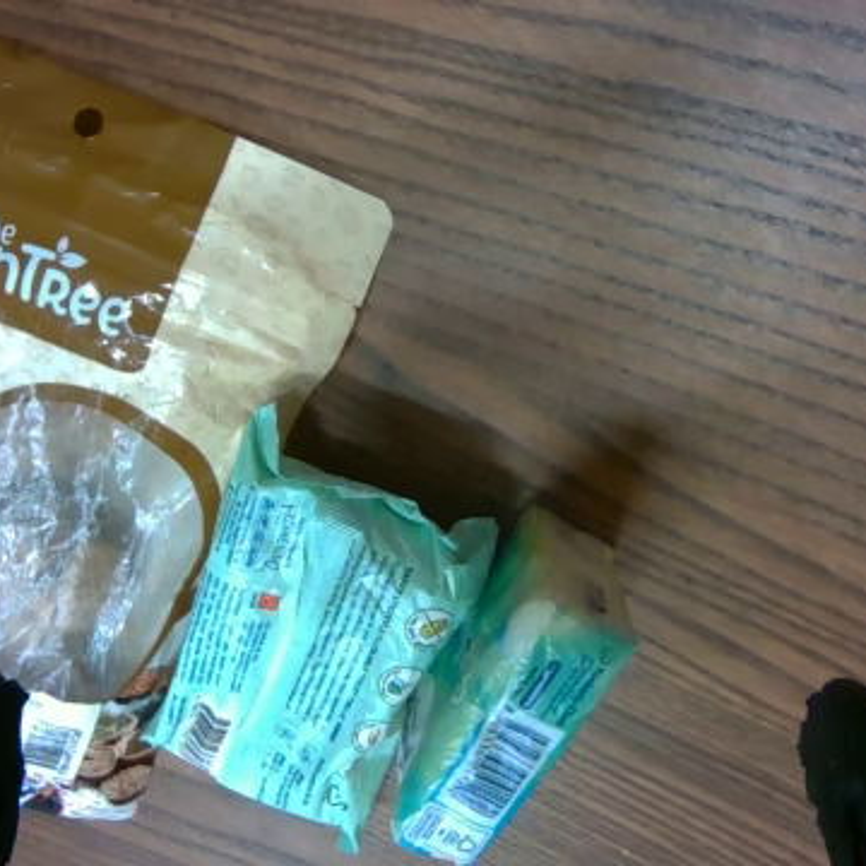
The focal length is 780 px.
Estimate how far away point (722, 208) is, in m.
0.186
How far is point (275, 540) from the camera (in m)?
0.201
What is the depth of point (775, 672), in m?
0.211
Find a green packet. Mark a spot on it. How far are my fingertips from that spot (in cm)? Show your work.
Where the fingertips would meet: pixel (430, 715), depth ≈ 9.5 cm
Green packet: pixel (340, 588), depth ≈ 19.9 cm
Forward = object depth − fingertip depth = 19.9 − 9.5 = 10.4 cm
Right of the fingertips ≈ -2.3 cm
Down from the fingertips ≈ 0.6 cm
Distance = √(forward² + right² + down²) = √(10.4² + (-2.3)² + 0.6²) = 10.7 cm
